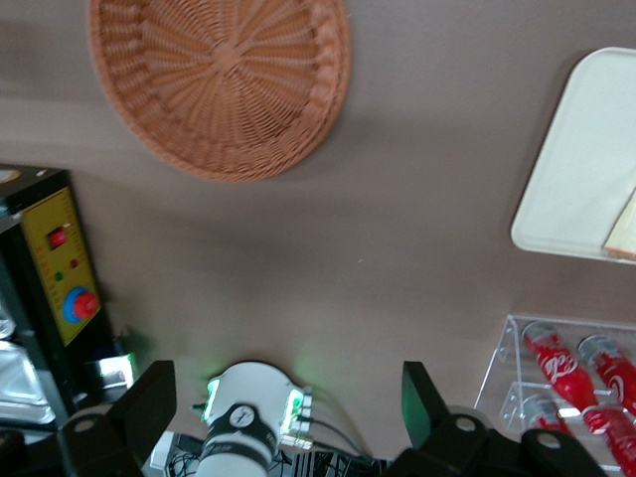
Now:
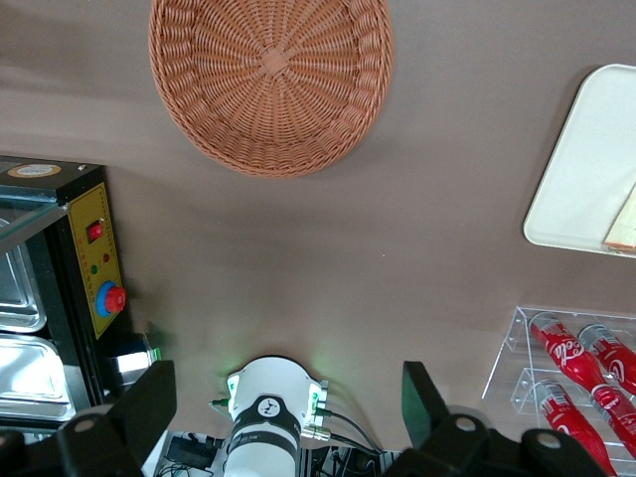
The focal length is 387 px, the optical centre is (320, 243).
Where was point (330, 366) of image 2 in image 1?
[313, 372]
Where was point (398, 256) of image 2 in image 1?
[376, 262]
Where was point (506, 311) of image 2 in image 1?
[497, 320]
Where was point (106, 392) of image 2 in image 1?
[83, 395]
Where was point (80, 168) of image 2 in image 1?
[40, 173]
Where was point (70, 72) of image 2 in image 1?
[22, 73]
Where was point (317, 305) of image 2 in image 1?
[294, 311]
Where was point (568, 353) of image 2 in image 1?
[560, 369]
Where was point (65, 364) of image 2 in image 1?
[37, 368]
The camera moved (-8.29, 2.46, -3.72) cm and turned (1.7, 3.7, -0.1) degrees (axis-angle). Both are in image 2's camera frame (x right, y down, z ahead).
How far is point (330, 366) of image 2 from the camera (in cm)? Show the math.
Match in image 1: (313, 372)
Lens distortion: small
Corrected for the turn = (313, 372) rotated by (-1.7, -3.7, 0.1) degrees = (287, 385)
Disparity in x = 287 − 330 = -43 px
Pixels from centre = 287 − 320 = -33 px
Depth = (focal length × move right − pixels from centre × move ahead) ÷ disparity = (387 × (-8.29) − (-33) × (-3.72)) ÷ (-43) = (-3208.23 − 122.76) ÷ (-43) = -3330.99 ÷ (-43) = 77.5 cm
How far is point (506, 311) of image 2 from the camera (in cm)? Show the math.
Match in image 1: (497, 320)
Lens distortion: small
Corrected for the turn = (497, 320) rotated by (-1.7, -3.7, 0.1) degrees = (468, 330)
Disparity in x = 468 − 506 = -38 px
Pixels from centre = 468 − 320 = 148 px
Depth = (focal length × move right − pixels from centre × move ahead) ÷ disparity = (387 × (-8.29) − 148 × (-3.72)) ÷ (-38) = (-3208.23 − (-550.56)) ÷ (-38) = -2657.67 ÷ (-38) = 69.9 cm
